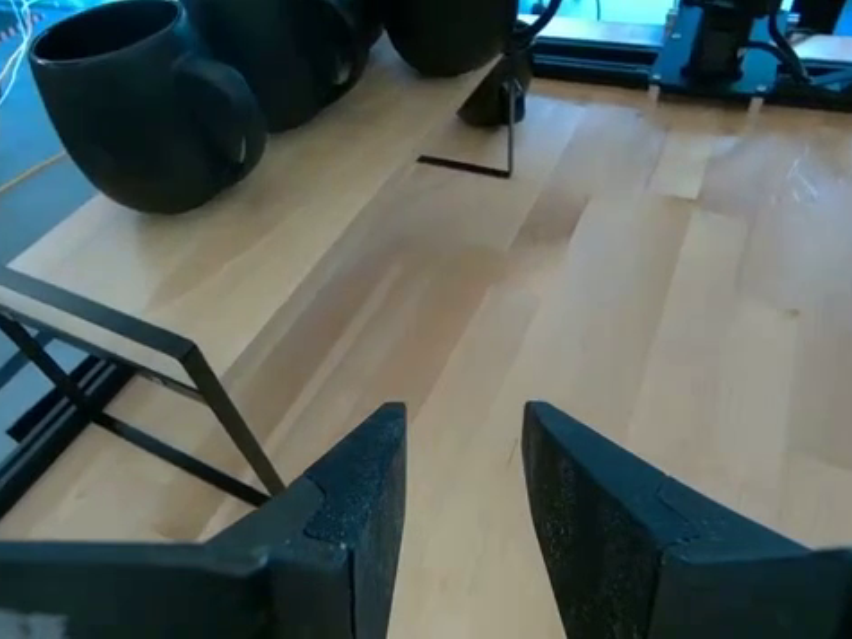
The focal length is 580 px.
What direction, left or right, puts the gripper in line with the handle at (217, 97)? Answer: Should be left.
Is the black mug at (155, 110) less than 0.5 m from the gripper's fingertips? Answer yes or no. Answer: yes
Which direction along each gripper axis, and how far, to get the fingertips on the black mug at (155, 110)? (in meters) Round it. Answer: You'd move 0.15 m to the left, 0.06 m up and 0.24 m forward.
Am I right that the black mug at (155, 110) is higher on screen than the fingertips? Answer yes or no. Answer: Yes.
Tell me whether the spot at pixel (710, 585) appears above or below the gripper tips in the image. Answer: In the image, the spot at pixel (710, 585) is below the gripper tips.
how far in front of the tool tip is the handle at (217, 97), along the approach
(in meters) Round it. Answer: 0.24 m or so.
